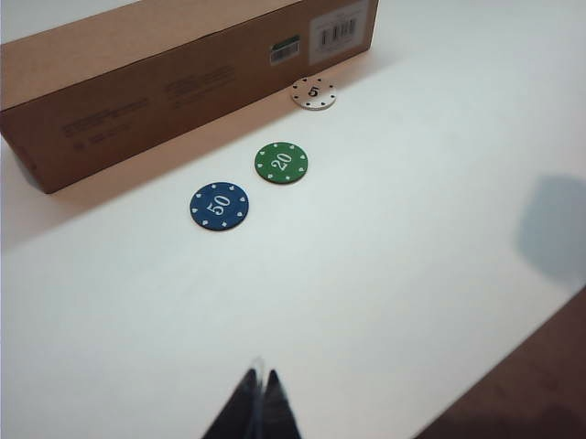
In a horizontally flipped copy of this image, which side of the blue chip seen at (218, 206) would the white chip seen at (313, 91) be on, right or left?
left
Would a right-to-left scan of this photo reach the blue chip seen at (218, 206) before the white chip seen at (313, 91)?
no
